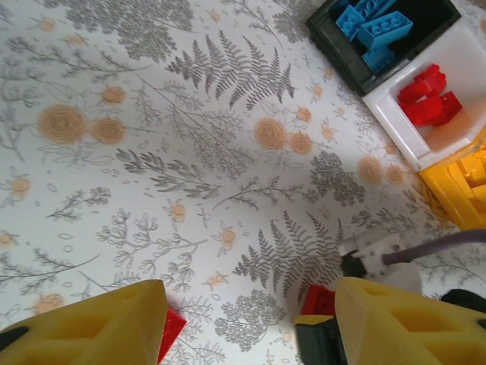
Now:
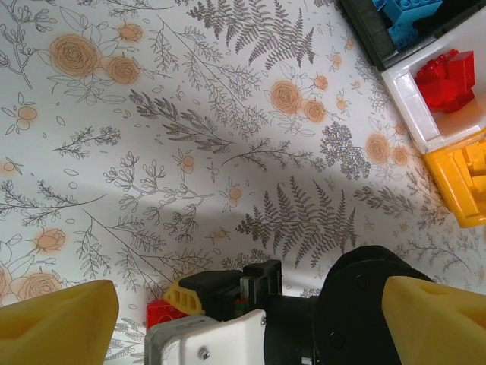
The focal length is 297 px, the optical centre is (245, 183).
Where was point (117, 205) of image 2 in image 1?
[112, 263]
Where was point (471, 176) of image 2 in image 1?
[471, 186]
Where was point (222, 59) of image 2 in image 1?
[203, 107]
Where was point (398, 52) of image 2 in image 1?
[375, 76]
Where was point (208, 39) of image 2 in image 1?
[188, 90]
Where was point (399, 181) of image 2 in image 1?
[397, 201]
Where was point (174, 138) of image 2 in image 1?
[162, 189]
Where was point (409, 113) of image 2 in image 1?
[396, 133]
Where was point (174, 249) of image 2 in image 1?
[172, 300]
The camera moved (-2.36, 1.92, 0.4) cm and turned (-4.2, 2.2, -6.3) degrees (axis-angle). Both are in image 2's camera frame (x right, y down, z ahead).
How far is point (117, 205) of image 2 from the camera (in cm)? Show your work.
In image 1: (112, 263)
Lens distortion: small
Corrected for the turn = (112, 263) rotated by (4.2, -2.2, 6.3) degrees = (93, 226)
Disparity in x = 93 - 117 = -24 px
Pixels from centre = 93 - 245 = -152 px
Depth = (focal length * move right - pixels from centre * move ahead) / disparity = (297 * (-2.36) - (-152) * 0.4) / (-24) = (-700.92 - (-60.8)) / (-24) = -640.12 / (-24) = 26.7 cm
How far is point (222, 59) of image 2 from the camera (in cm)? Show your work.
In image 1: (203, 107)
Lens distortion: small
Corrected for the turn = (203, 107) rotated by (4.2, -2.2, 6.3) degrees = (200, 78)
Disparity in x = 200 - 222 = -22 px
Pixels from centre = 200 - 245 = -45 px
Depth = (focal length * move right - pixels from centre * move ahead) / disparity = (297 * (-2.36) - (-45) * 0.4) / (-22) = (-700.92 - (-18)) / (-22) = -682.92 / (-22) = 31.0 cm
